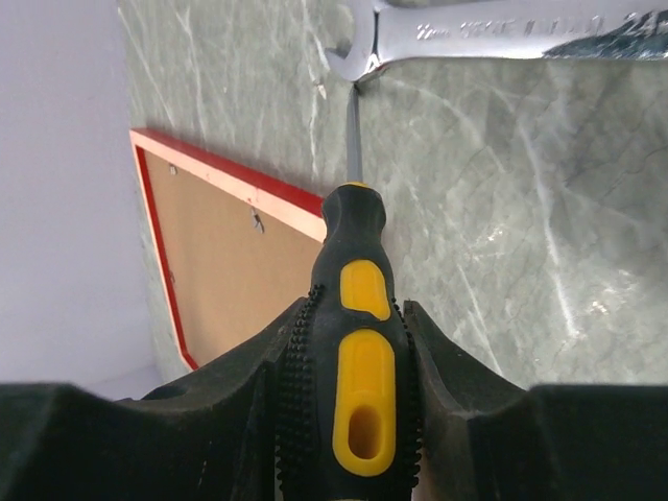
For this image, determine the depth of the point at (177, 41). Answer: 410 millimeters.
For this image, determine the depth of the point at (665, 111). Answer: 118 millimeters.
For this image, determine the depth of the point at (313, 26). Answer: 242 millimeters.
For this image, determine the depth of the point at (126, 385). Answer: 1059 millimeters.
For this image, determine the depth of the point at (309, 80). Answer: 260 millimeters.
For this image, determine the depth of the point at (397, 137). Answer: 213 millimeters.
